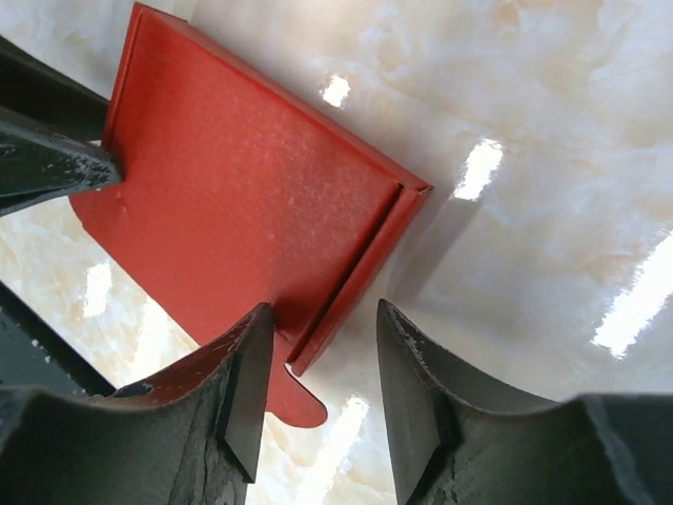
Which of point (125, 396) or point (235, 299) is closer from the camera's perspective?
point (125, 396)

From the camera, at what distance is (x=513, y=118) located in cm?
12.6

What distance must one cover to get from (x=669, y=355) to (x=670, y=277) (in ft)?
0.076

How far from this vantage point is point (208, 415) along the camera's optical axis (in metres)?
0.071

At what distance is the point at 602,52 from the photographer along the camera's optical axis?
0.113 metres

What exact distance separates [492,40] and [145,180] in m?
0.138

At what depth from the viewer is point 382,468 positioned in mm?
172

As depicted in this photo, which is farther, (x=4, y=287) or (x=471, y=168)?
(x=4, y=287)

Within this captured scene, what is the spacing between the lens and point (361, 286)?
0.134 meters

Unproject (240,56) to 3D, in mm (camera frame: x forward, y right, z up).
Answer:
(167, -39, 81)

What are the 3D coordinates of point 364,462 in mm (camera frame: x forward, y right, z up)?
(175, 12, -88)

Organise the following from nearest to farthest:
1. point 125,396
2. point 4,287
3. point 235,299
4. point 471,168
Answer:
point 125,396
point 471,168
point 235,299
point 4,287

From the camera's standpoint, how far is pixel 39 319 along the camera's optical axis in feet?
0.933

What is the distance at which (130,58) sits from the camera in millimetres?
158

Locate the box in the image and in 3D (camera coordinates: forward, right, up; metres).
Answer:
[242, 210], at (0.149, -0.034, 0.016)

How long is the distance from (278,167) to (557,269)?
0.096m

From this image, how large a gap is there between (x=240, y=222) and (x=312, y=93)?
0.183 ft

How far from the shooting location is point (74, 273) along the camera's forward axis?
0.815 feet
